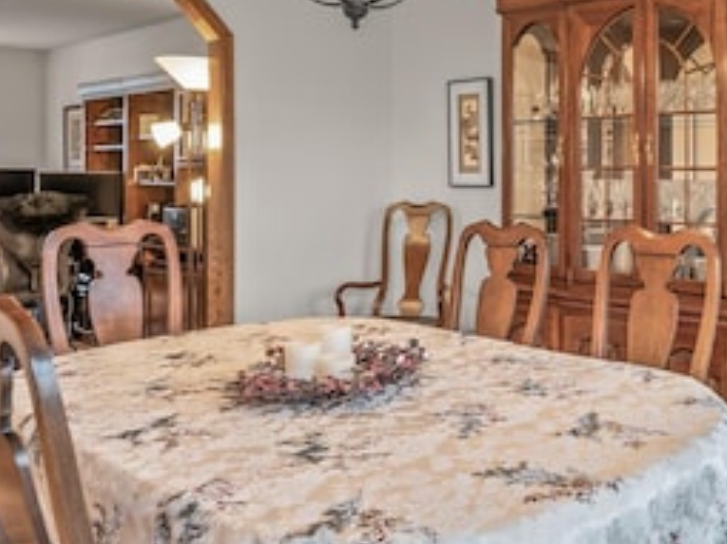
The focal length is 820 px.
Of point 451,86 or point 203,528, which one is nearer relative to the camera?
point 203,528

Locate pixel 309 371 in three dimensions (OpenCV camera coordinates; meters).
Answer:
(-0.10, 0.21, 1.91)

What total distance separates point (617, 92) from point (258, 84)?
1.83 metres

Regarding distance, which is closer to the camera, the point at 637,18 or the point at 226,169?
the point at 637,18

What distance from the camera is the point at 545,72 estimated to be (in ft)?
11.4

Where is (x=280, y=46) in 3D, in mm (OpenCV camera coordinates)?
(-390, -1145, 4219)

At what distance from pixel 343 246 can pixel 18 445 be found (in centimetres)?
338

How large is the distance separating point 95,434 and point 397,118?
3.24 m

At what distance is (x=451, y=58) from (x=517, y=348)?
2500 mm

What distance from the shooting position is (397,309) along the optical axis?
15.1 ft

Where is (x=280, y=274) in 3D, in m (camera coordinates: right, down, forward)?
(-0.37, 0.00, 4.33)

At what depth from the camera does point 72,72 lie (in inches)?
340

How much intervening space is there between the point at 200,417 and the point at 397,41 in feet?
10.8

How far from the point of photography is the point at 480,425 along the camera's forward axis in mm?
1632

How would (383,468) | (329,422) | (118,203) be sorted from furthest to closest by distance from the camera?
(118,203) > (329,422) > (383,468)

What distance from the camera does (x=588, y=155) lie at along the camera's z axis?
3310mm

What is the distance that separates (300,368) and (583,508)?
0.84 m

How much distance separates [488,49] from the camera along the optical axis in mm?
4156

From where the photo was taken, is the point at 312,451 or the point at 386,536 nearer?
the point at 386,536

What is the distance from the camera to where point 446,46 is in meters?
4.38

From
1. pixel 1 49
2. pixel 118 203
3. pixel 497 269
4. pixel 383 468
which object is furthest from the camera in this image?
pixel 1 49

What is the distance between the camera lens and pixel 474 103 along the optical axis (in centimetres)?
424

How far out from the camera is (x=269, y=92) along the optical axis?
4211 millimetres
